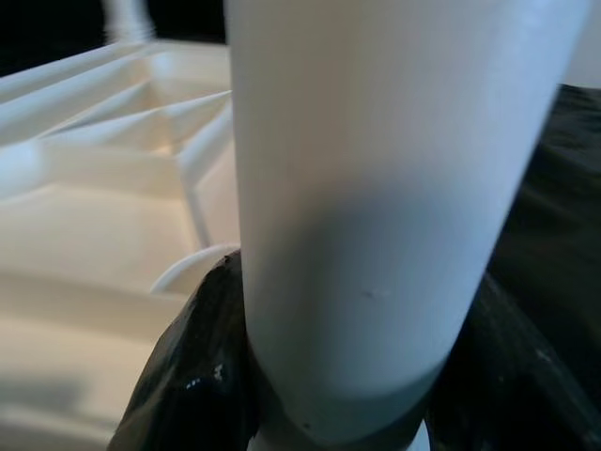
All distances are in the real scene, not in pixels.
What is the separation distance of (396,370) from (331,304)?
0.048 feet

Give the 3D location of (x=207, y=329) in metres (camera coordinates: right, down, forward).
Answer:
(-0.015, 0.017, 0.060)

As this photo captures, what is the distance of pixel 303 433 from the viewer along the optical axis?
6.2 cm

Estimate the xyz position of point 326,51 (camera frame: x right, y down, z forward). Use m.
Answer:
(0.003, -0.019, 0.041)

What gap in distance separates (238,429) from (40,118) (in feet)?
0.937

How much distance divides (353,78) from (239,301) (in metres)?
0.040

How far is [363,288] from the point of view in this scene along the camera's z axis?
49 millimetres

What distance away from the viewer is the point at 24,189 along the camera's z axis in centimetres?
19.7

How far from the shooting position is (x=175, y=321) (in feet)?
0.219

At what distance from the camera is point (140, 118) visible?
0.804ft

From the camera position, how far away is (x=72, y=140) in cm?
22.3

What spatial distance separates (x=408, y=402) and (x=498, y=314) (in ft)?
0.066

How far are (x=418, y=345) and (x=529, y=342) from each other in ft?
0.062

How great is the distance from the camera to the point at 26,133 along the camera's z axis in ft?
0.732

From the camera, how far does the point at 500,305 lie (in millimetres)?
62

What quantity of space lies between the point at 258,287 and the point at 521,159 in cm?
4.1

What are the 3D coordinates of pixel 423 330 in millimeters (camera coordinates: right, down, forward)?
(17, 15, 53)

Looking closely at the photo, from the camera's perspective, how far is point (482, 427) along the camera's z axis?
0.057m
